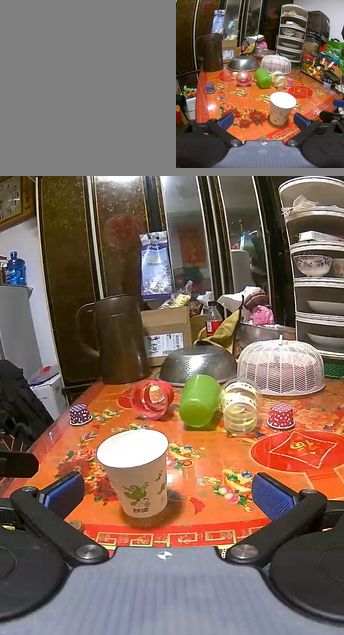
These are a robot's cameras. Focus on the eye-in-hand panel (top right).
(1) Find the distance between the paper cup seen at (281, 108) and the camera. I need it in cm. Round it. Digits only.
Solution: 22
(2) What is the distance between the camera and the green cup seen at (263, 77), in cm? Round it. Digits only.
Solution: 42
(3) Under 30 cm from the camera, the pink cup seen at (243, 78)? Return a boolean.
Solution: false
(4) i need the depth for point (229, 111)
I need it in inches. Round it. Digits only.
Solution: 12
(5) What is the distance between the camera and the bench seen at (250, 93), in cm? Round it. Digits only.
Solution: 40
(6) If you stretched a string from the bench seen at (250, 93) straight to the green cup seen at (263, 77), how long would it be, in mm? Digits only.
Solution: 87
